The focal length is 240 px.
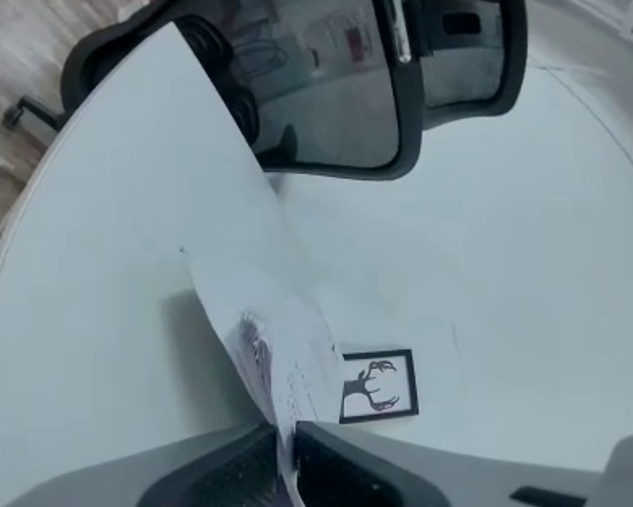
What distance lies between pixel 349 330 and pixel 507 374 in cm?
40.3

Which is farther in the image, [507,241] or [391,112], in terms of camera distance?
[507,241]

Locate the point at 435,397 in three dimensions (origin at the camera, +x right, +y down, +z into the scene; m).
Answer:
(0.283, 0.314, 0.476)

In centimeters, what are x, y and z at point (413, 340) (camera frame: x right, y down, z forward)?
(23.6, 20.0, 54.9)

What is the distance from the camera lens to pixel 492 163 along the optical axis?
2.482 ft

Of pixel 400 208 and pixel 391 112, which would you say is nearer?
pixel 391 112

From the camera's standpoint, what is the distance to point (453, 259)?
628 mm

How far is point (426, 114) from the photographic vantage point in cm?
39.8

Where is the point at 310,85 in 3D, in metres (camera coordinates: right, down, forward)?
(-0.004, -0.289, 0.396)

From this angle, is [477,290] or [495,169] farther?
[495,169]

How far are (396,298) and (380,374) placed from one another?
0.649ft

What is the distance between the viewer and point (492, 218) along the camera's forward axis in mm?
662

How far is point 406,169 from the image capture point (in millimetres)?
462

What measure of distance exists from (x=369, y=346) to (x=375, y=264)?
223 millimetres

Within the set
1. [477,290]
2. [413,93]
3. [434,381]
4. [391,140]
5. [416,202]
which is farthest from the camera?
[416,202]

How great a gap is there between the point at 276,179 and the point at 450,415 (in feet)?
2.927

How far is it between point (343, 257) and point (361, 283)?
0.092 m

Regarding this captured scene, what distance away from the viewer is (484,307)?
55.3 centimetres

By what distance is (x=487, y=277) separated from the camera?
0.588 metres

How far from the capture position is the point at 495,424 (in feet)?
1.370

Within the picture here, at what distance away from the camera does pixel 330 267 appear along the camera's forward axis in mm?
680

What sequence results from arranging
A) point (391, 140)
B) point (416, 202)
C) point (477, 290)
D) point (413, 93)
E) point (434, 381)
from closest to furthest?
point (413, 93) < point (391, 140) < point (434, 381) < point (477, 290) < point (416, 202)

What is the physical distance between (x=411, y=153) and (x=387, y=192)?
339 millimetres
